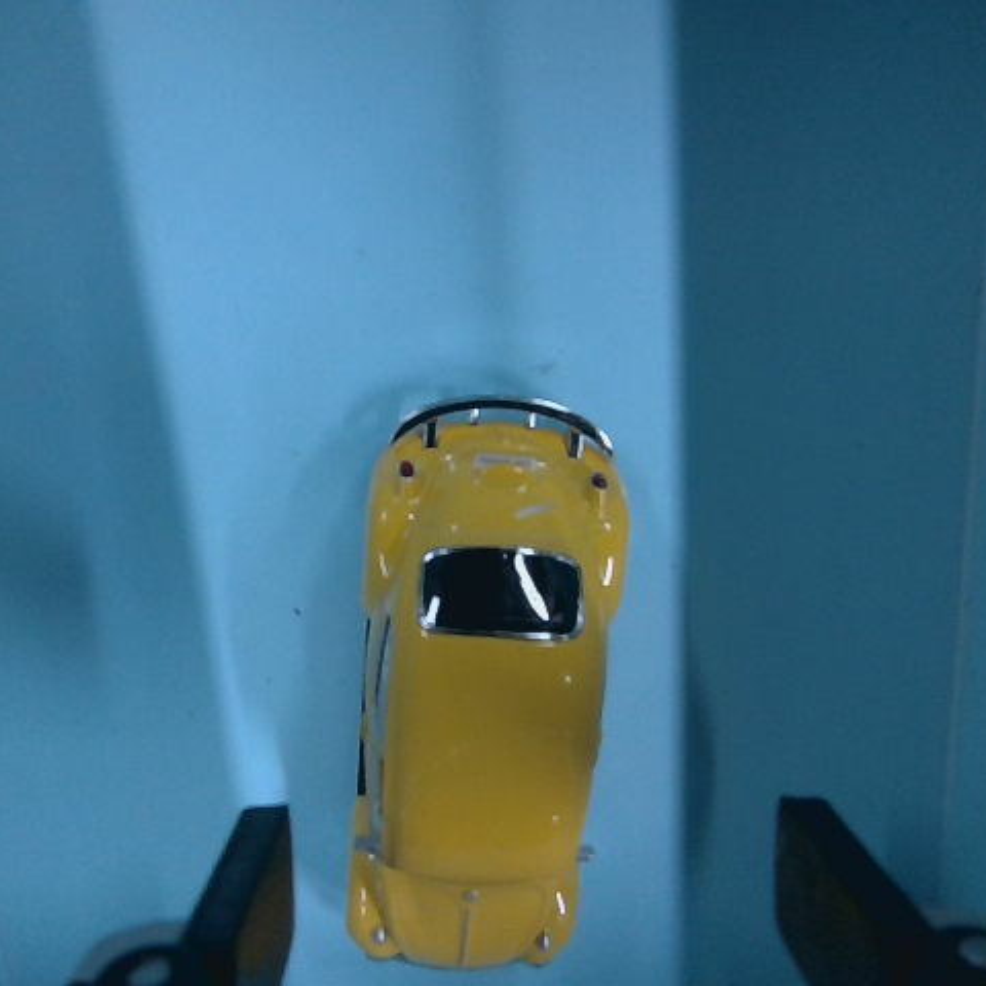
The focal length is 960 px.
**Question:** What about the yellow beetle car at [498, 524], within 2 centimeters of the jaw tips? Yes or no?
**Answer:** No.

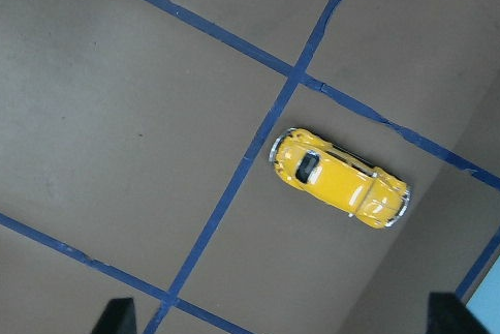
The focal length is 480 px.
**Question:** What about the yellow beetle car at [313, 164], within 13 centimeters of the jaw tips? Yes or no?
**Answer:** No.

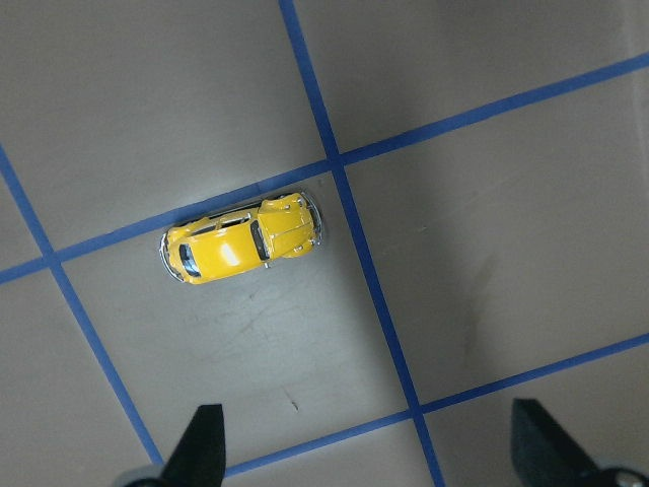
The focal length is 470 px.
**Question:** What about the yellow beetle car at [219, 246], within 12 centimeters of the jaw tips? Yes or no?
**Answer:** No.

